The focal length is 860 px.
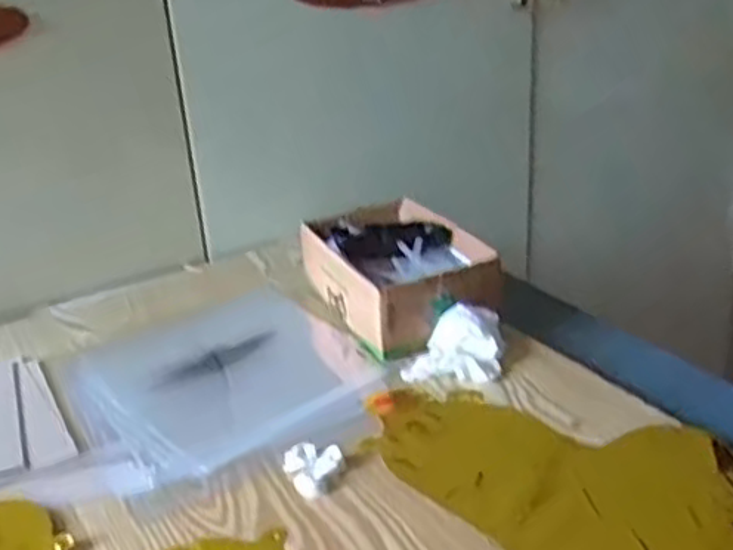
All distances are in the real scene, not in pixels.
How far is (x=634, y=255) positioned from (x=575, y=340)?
0.815m

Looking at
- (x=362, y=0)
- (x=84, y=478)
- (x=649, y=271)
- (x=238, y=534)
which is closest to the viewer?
(x=238, y=534)

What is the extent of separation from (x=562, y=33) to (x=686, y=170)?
32.1cm

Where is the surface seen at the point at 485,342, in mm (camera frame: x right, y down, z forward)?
(102, 57, 728)

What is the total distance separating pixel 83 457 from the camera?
0.652 metres

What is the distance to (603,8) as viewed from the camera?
4.463ft

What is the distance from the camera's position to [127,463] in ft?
2.104

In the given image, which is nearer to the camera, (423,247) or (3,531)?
(3,531)

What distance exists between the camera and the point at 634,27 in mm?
1363

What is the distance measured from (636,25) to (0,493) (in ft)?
3.788

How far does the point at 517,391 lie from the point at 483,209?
1.921 ft

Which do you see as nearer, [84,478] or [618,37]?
[84,478]

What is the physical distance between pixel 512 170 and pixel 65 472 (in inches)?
30.48

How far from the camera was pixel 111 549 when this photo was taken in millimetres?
562

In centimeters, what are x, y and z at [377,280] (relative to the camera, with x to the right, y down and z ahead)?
(1.1, 0.5, 81.4)

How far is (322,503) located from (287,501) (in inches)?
0.98

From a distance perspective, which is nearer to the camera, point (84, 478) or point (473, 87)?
point (84, 478)

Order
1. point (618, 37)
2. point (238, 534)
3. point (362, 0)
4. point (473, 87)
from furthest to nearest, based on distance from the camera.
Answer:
point (618, 37) → point (473, 87) → point (362, 0) → point (238, 534)

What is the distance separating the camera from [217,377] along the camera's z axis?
75.8 cm

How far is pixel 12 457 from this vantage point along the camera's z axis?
65.7cm

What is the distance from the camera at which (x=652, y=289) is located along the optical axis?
1610 millimetres

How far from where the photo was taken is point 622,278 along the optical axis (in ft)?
5.302

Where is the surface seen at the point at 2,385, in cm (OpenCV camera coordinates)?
(-31.3, 9.5, 74.8)
